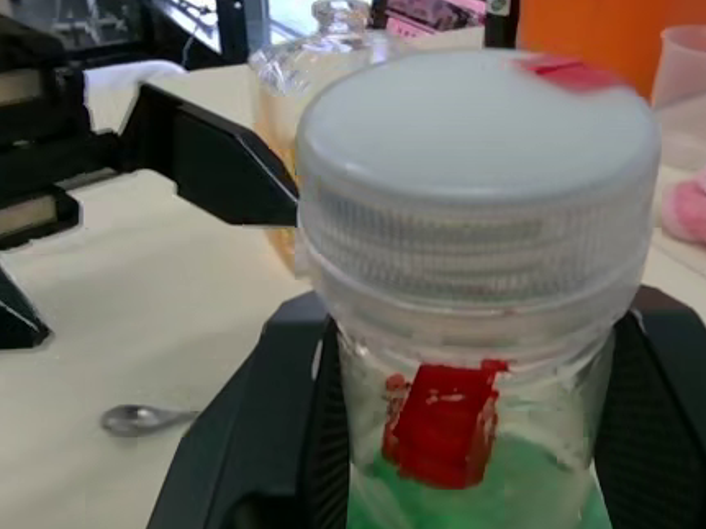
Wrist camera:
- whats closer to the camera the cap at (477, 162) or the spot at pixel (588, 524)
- Closer: the cap at (477, 162)
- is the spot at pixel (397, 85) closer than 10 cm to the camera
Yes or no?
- Yes
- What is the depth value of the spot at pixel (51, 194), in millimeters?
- Somewhere near 174 mm.
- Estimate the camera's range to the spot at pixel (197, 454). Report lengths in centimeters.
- Its depth is about 6.4 cm.
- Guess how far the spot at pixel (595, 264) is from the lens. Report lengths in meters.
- The spot at pixel (595, 264) sits about 0.060 m away.
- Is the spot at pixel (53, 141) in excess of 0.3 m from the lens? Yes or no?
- No
